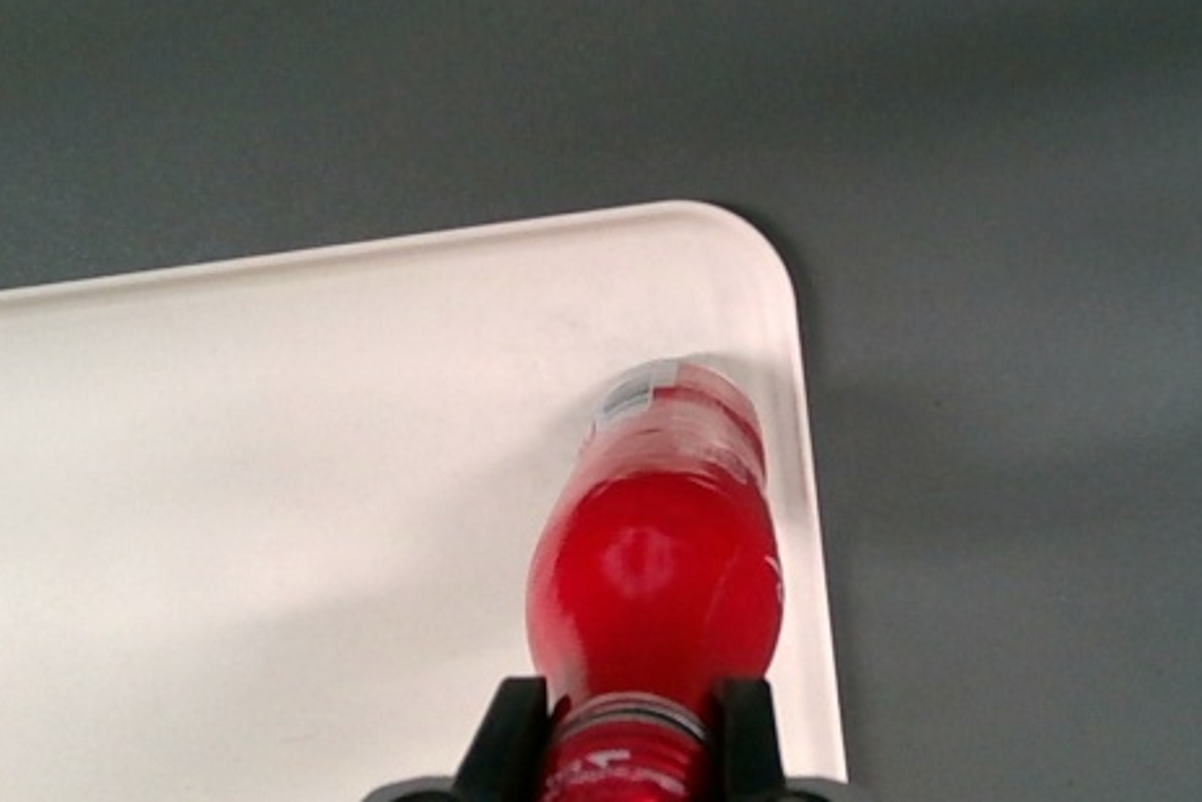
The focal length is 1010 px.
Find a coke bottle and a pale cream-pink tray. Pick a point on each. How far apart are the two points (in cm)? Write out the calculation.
Coke bottle: pixel (651, 550), depth ≈ 18.2 cm
Pale cream-pink tray: pixel (180, 522), depth ≈ 32.2 cm
Difference in the image plane ≈ 15.7 cm
Depth difference = 32.2 - 18.2 = 14.0 cm
Distance = sqrt(difference in the image plane^2 + depth difference^2) = sqrt(15.7^2 + 14.0^2) = 21.0 cm
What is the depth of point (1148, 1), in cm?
29.1
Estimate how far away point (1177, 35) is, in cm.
29.2
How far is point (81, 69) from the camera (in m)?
0.300
